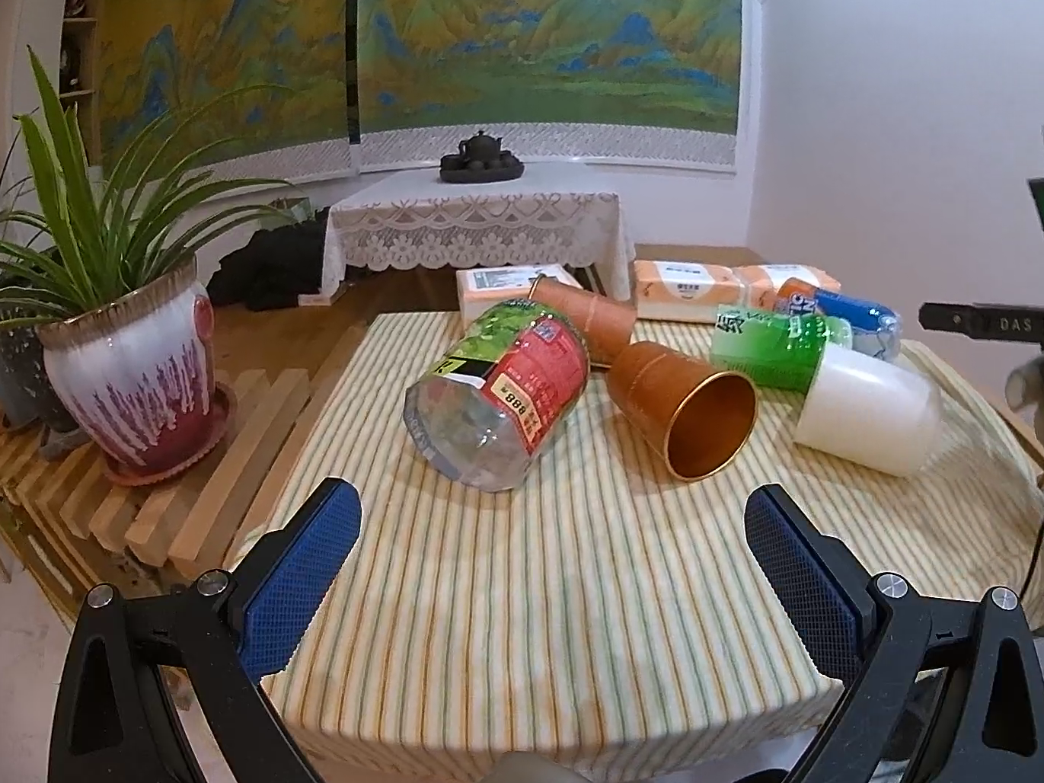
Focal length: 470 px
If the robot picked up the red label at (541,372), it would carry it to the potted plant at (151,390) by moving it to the left in the frame.
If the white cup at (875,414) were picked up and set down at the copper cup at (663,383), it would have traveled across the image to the left.
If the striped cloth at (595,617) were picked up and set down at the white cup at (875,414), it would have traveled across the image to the right.
